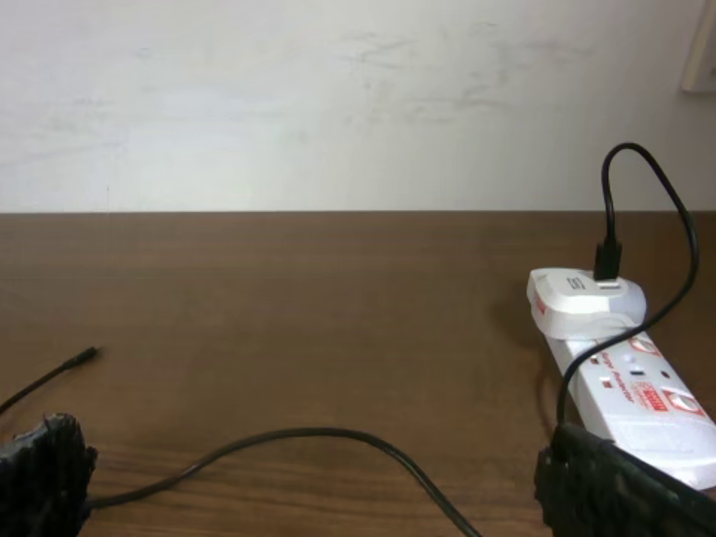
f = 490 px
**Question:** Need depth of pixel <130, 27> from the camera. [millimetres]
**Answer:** roughly 523 millimetres

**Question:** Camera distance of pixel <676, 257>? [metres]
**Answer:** roughly 0.513 metres

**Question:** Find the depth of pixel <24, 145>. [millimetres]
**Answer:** roughly 592 millimetres

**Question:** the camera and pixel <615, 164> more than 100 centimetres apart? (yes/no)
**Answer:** no

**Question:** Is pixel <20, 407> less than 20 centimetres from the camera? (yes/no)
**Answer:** no

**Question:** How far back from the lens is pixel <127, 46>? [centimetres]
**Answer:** roughly 53.3 centimetres

